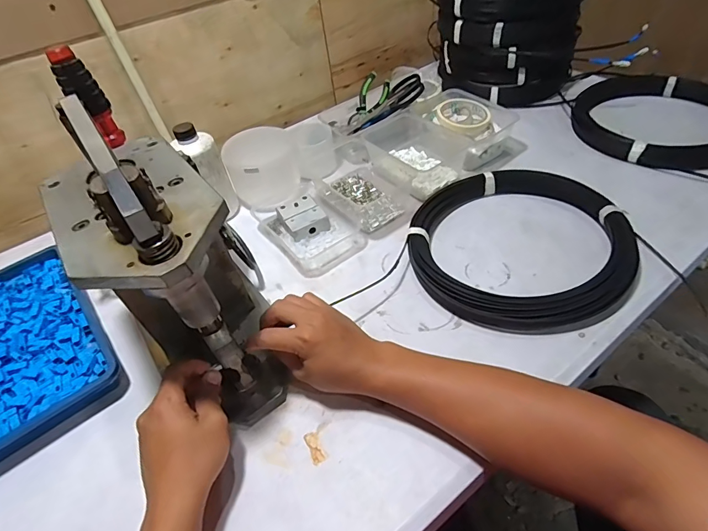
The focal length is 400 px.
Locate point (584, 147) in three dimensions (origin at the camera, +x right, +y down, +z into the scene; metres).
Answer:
(0.410, -0.210, 0.706)

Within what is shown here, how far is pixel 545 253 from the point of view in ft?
1.809

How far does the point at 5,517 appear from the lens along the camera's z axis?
412 mm

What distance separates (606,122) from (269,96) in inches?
29.31

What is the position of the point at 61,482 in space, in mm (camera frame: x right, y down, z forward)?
(-307, 228, 430)

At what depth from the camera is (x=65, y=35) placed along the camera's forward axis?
2.252ft

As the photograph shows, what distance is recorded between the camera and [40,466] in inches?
17.46

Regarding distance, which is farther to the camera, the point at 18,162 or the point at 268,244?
the point at 18,162

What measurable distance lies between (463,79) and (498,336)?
0.611m

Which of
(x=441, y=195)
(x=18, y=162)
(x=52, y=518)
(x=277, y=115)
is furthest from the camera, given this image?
(x=277, y=115)

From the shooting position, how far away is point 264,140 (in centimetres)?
70.4

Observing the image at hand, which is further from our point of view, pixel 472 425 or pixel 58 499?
pixel 58 499

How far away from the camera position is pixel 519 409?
34.8cm

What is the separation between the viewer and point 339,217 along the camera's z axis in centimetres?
66.2

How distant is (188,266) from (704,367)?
1.398 m

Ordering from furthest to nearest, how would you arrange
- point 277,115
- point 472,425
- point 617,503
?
point 277,115
point 472,425
point 617,503

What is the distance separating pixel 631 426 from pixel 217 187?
61.2cm

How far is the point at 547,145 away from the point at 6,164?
0.980 m

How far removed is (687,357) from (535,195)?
921mm

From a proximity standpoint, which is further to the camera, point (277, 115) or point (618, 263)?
point (277, 115)

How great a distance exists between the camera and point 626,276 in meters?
0.483

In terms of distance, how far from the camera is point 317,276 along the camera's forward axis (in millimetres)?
590

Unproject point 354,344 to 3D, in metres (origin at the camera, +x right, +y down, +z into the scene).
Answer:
(0.001, 0.081, 0.415)
